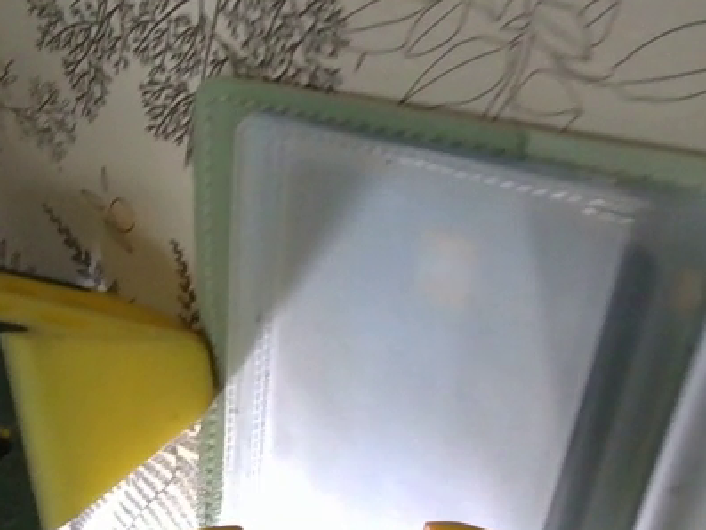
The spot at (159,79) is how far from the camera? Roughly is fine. 13cm
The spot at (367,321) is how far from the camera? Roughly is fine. 12cm
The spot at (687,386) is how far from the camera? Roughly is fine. 9cm
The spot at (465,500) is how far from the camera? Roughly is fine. 12cm
